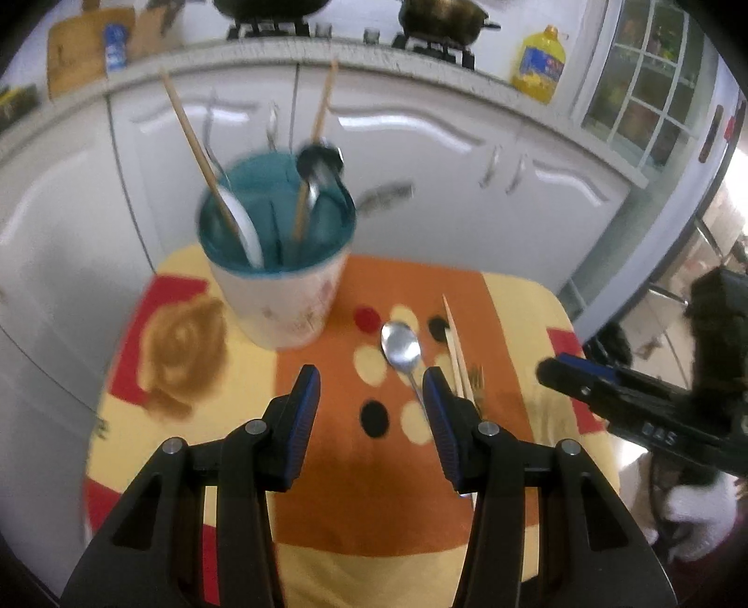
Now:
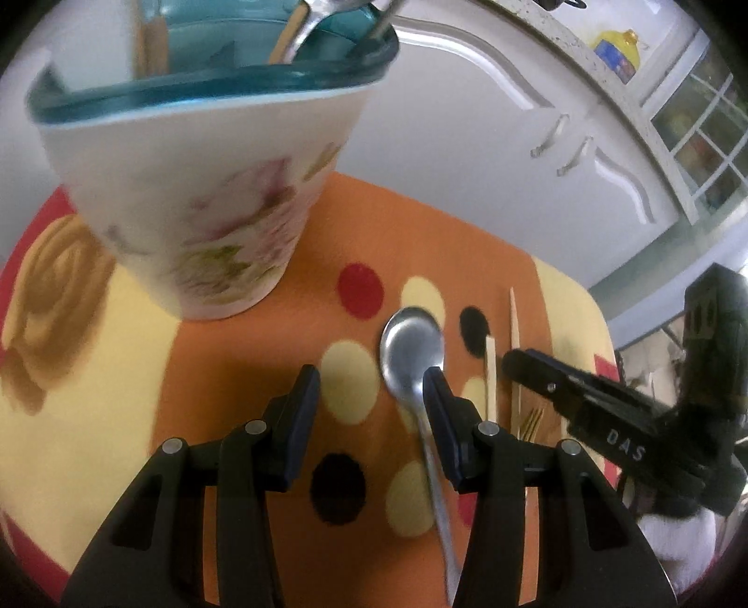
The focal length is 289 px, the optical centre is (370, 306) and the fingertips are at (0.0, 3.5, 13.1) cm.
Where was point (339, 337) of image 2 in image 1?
[360, 345]
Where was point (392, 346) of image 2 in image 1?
[387, 343]
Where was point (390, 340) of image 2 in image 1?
[385, 340]
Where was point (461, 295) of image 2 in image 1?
[427, 309]
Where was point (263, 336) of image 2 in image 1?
[322, 352]
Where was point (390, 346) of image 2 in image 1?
[386, 343]
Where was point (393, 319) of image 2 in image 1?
[385, 329]
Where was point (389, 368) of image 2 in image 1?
[388, 355]
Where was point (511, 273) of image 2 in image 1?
[464, 289]
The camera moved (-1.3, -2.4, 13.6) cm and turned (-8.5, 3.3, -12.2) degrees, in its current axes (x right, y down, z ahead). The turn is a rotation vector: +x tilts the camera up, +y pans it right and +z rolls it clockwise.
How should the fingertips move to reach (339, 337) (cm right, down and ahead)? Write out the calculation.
Match in image 1: (360, 345)
Lens distortion: small
Without the rotation = (360, 345) rotated by (8.5, -3.3, 12.2) degrees = (340, 298)
Parallax in y = 298 - 337 = -39 px
Pixels from centre = 298 - 306 = -8 px
Depth = (focal length * move down - pixels from centre * move ahead) / parallax = (289 * (-2.4) - (-8) * 13.6) / (-39) = (-693.6 - (-108.8)) / (-39) = -584.8 / (-39) = 15.0 cm
Right of the camera = (x - centre x) * depth / focal length = (339 - 370) * 15.0 / 289 = -1.6 cm
Down from the camera = (y - centre y) * depth / focal length = (337 - 306) * 15.0 / 289 = 1.6 cm
From the fingertips = (right, down, depth) - fingertips = (-1.6, 1.6, 15.0) - (0.0, 3.5, 13.1) = (-1.6, -1.9, 1.9) cm
Between the fingers? no
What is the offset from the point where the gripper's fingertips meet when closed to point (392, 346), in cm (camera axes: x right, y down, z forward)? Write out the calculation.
Match in image 1: (387, 343)
Lens distortion: small
Without the rotation = (387, 343) rotated by (8.5, -3.3, 12.2) degrees = (367, 301)
Parallax in y = 301 - 346 = -45 px
Pixels from centre = 301 - 306 = -5 px
Depth = (focal length * move down - pixels from centre * move ahead) / parallax = (289 * (-2.4) - (-5) * 13.6) / (-45) = (-693.6 - (-68)) / (-45) = -625.6 / (-45) = 13.9 cm
Right of the camera = (x - centre x) * depth / focal length = (392 - 370) * 13.9 / 289 = 1.1 cm
Down from the camera = (y - centre y) * depth / focal length = (346 - 306) * 13.9 / 289 = 1.9 cm
From the fingertips = (right, down, depth) - fingertips = (1.1, 1.9, 13.9) - (0.0, 3.5, 13.1) = (1.1, -1.6, 0.8) cm
Between the fingers? maybe
